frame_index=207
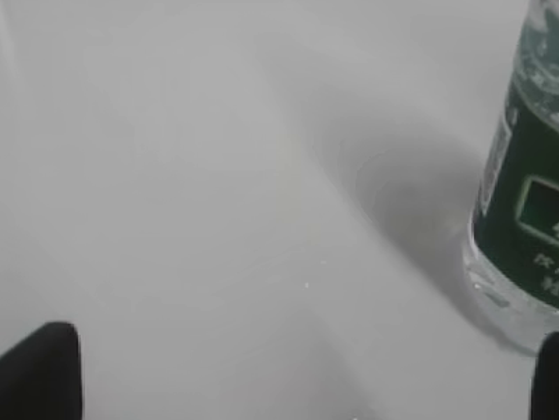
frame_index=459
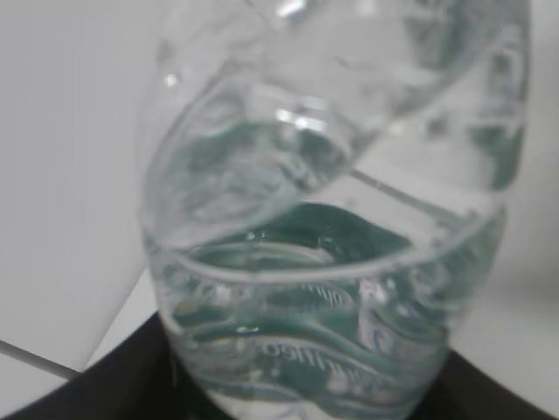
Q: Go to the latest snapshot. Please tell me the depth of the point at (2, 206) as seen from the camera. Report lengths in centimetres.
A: 33.3 centimetres, roughly.
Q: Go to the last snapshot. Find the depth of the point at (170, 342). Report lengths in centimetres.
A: Maybe 9.0 centimetres.
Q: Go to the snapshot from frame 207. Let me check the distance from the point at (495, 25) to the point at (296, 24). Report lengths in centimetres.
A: Just about 10.1 centimetres.
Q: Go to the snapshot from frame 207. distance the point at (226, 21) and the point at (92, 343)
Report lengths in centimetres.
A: ~18.3 centimetres
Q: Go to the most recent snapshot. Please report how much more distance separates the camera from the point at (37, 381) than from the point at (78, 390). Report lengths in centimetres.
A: Close to 26.7 centimetres.
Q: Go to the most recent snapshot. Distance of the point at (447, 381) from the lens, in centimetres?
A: 7.7 centimetres or so.
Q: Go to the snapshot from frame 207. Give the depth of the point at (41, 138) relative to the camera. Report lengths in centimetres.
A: It's 24.3 centimetres away.
